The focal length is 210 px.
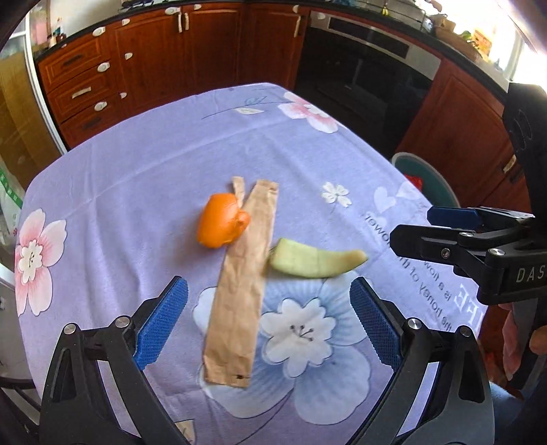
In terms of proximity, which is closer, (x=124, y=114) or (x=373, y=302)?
(x=373, y=302)

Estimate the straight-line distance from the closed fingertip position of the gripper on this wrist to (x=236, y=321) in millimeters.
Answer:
52

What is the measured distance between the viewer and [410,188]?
268 mm

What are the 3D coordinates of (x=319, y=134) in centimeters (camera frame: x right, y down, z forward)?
(8.3, -14.1, 30.8)

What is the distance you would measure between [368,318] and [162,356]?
15.0cm

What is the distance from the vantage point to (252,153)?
0.26 m

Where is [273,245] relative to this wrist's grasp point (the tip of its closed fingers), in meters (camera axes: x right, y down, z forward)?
(0.006, -0.014, 0.063)

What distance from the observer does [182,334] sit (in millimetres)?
140

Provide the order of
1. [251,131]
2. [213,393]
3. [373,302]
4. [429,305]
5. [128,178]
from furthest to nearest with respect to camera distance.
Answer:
1. [251,131]
2. [128,178]
3. [429,305]
4. [213,393]
5. [373,302]

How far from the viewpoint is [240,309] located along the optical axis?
15.5cm

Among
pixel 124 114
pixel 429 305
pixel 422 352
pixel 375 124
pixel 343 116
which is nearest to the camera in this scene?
pixel 422 352

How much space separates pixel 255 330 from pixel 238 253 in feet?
0.23

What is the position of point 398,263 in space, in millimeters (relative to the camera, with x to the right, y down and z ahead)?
(145, 45, 196)

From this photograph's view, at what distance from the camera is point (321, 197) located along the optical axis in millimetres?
232

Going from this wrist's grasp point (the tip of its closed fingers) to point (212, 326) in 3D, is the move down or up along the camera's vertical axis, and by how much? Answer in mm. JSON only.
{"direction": "down", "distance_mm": 47}

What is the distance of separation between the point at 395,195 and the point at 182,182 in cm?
27.7

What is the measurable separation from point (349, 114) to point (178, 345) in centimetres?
92.9

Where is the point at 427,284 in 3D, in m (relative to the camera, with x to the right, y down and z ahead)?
(0.186, 0.073, 0.184)

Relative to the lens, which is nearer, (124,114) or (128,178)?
(128,178)

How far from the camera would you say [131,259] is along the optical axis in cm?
16.6

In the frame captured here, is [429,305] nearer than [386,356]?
No

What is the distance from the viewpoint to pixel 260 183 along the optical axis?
0.23 metres

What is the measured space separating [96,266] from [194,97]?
13.70 inches

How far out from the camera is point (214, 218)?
0.539 ft

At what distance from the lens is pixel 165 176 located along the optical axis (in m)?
0.23

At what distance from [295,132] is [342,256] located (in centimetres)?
20.8

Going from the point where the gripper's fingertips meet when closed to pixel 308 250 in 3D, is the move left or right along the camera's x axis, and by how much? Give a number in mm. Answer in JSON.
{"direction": "right", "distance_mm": 37}
